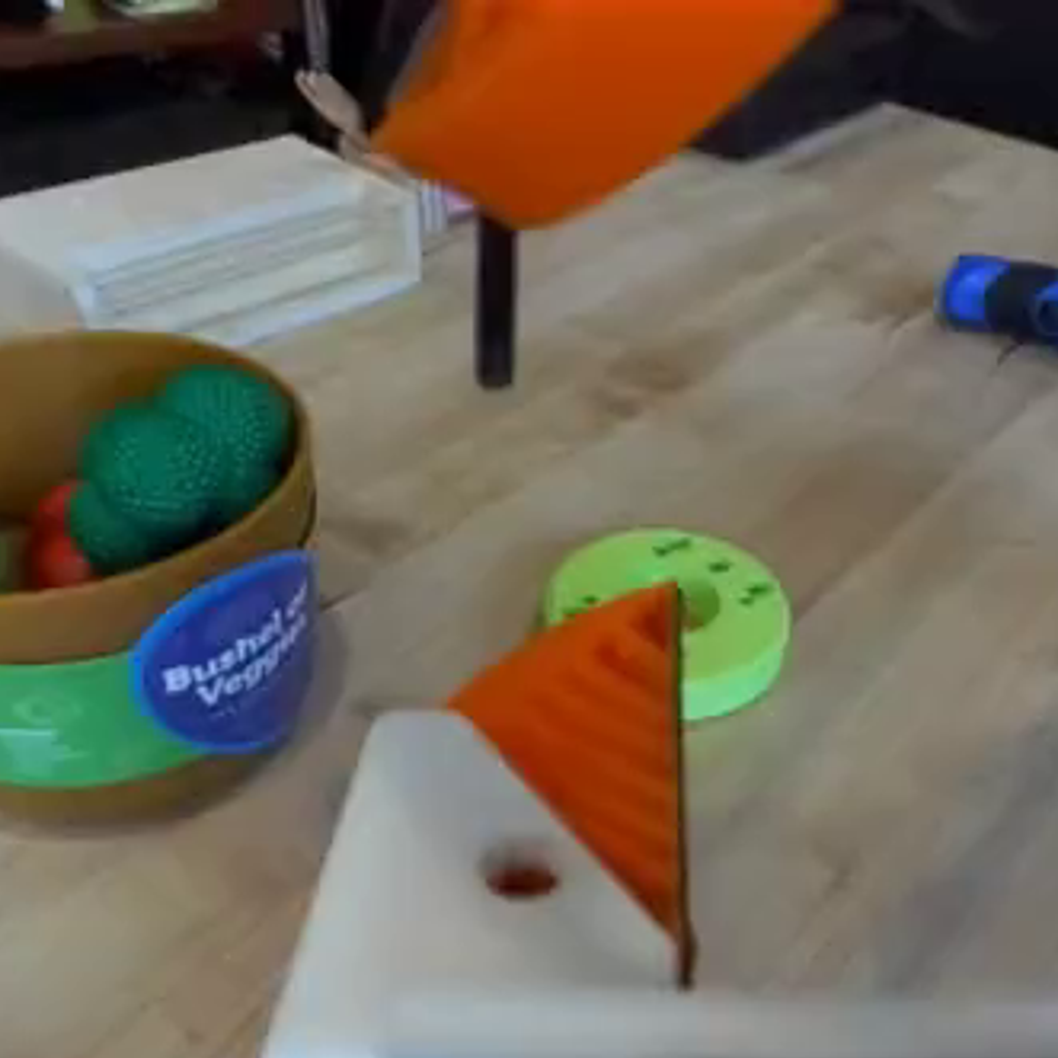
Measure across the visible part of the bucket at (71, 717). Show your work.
Real size ≈ 15.7 cm
Edges: (36, 341), (47, 820)
Size in the image = √((47 − 36)² + (820 − 341)²) = 479 px
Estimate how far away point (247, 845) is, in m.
0.35
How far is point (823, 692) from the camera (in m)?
0.42
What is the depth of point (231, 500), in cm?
33.8
